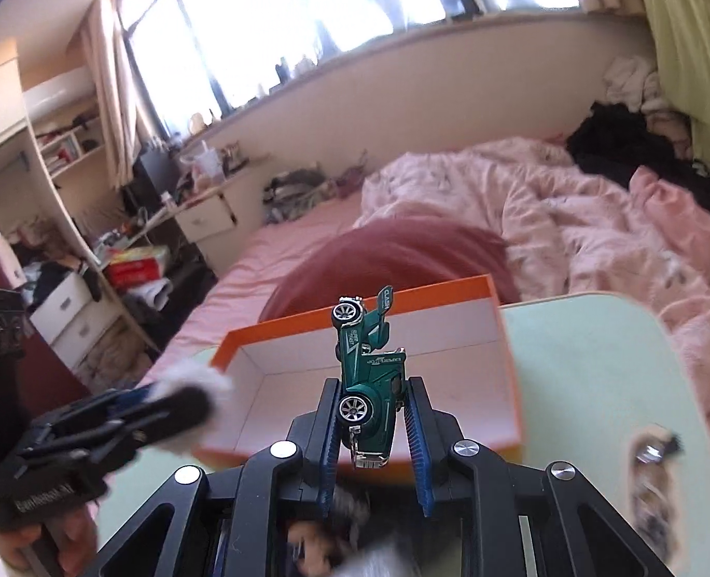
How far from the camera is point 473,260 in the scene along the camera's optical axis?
0.330m

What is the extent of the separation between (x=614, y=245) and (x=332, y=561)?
0.481m

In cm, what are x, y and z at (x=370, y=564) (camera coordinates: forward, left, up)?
(10.9, -0.5, -12.9)

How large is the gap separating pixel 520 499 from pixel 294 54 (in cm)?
167.1

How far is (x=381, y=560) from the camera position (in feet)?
0.356

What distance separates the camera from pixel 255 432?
26.0 centimetres

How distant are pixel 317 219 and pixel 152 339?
1.240 m

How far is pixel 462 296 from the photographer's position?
8.75 inches

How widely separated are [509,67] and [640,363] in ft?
3.927

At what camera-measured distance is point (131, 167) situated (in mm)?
1582

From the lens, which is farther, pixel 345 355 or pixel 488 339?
pixel 488 339

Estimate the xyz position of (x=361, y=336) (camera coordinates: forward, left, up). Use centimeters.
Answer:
(11.4, -0.2, -1.7)

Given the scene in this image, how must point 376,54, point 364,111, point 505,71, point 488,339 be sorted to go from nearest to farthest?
point 488,339 < point 505,71 < point 376,54 < point 364,111

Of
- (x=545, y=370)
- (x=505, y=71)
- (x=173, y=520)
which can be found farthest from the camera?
(x=505, y=71)

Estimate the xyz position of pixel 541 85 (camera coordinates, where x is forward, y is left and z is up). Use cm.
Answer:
(86.7, -67.6, 77.3)

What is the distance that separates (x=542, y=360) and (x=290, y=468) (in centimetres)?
21.2

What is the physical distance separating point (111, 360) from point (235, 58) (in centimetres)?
183.0

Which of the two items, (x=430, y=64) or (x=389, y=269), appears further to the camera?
(x=430, y=64)

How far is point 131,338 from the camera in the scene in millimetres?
1613

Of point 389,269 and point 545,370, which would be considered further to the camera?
point 389,269

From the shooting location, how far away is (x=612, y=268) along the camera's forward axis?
0.322 meters

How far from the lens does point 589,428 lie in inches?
5.93

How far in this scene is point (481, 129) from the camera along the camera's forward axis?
108.7 cm
